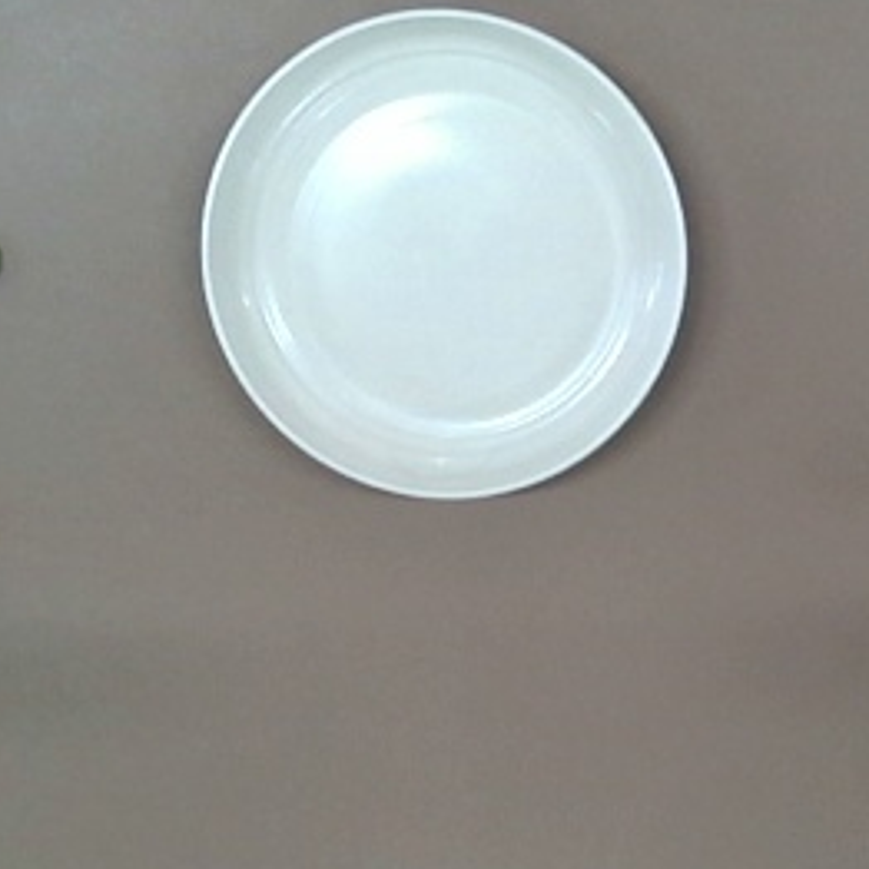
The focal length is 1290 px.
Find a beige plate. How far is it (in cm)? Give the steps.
Pixel: (446, 253)
Endpoints: (200, 257), (688, 257)
Apparent span = 688 - 200 = 488 px
Real span ≈ 20.1 cm
Distance = focal length · real span / apparent span = 1290 · 20.1 / 488 = 53.1 cm
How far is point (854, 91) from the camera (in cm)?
53.2
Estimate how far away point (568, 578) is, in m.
0.580
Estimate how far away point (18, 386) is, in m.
0.566
